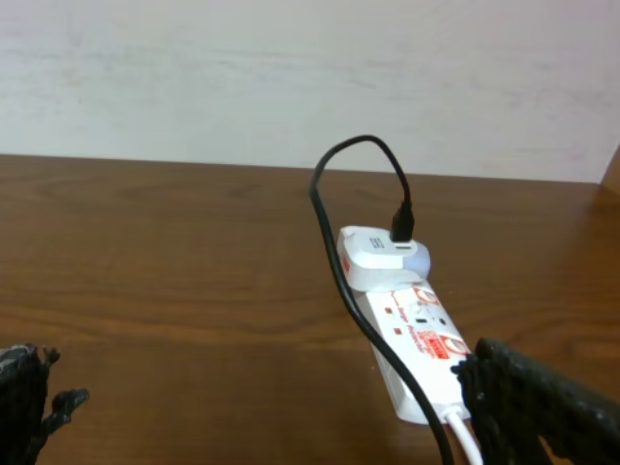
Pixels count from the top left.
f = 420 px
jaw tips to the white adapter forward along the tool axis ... 21.9 cm
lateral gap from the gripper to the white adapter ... 10.7 cm to the right
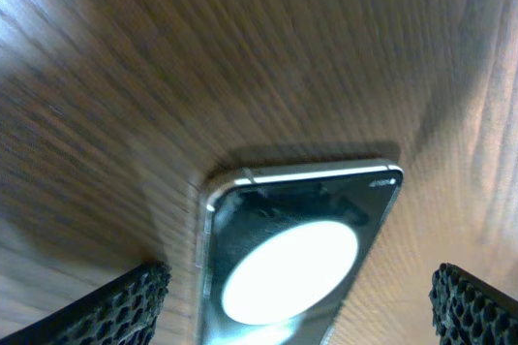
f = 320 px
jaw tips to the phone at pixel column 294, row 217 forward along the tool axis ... 1.3 cm
